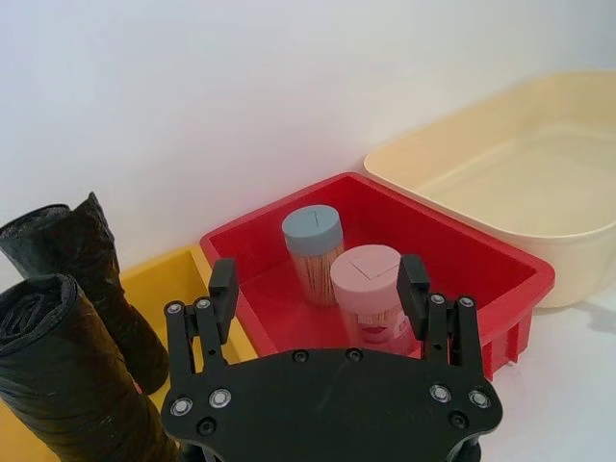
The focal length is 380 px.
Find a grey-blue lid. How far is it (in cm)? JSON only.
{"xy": [313, 228], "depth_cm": 31.2}
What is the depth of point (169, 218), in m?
0.368
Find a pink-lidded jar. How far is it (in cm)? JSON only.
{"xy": [364, 273], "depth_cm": 25.0}
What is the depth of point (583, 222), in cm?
36.2
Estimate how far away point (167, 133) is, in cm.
33.9
